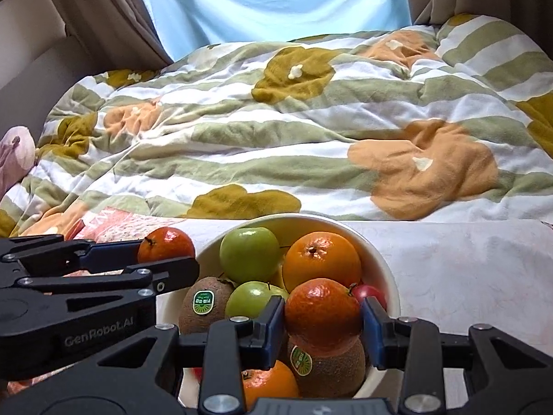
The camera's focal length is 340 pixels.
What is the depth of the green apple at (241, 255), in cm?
30.1
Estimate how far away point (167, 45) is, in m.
1.435
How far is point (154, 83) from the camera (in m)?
1.192
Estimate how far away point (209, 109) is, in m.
0.913
